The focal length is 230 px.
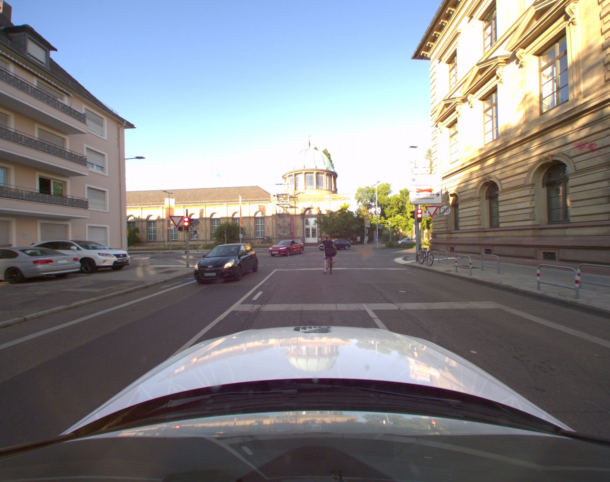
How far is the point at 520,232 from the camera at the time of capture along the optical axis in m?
10.5

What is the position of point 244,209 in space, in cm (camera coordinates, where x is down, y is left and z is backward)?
(-649, 1404, -4925)

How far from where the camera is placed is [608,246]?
288 inches

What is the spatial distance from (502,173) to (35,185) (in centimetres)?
2484

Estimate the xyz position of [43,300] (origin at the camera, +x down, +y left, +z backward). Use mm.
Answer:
(1696, 7552, -6491)

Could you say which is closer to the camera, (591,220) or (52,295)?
(52,295)

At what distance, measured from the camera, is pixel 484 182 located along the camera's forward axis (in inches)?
497

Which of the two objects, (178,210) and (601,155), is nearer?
(601,155)

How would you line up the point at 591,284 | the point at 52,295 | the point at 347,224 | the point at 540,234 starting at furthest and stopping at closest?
1. the point at 347,224
2. the point at 540,234
3. the point at 52,295
4. the point at 591,284

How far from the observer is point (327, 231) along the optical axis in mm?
43067

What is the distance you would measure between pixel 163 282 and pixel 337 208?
40720 millimetres

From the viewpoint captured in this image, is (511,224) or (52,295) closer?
(52,295)

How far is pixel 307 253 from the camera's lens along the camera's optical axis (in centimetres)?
2491

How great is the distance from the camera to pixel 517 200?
35.1 ft

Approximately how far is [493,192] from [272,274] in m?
12.9

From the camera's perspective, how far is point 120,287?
8.21 metres

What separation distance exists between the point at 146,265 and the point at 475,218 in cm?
2095

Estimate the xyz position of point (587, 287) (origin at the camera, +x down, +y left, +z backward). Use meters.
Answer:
(1.23, -7.22, -5.93)

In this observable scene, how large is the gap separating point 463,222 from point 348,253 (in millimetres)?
10651

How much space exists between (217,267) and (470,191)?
14.7 m

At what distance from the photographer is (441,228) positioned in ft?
55.4

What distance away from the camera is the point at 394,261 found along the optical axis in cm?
1594

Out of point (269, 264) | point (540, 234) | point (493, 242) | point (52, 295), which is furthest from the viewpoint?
point (269, 264)
